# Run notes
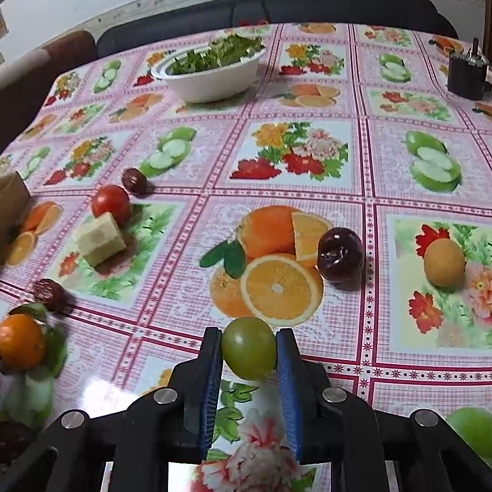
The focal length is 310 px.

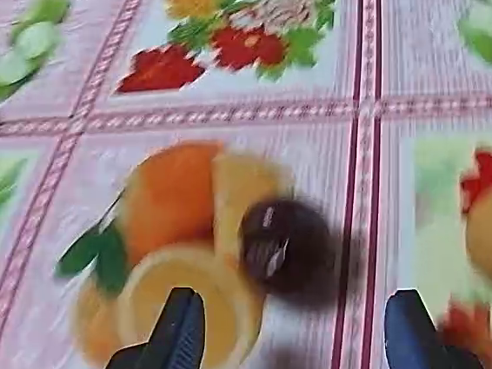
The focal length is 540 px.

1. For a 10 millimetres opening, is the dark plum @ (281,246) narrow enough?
Nope
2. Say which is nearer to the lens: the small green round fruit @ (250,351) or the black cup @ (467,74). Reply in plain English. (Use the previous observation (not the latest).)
Closer: the small green round fruit
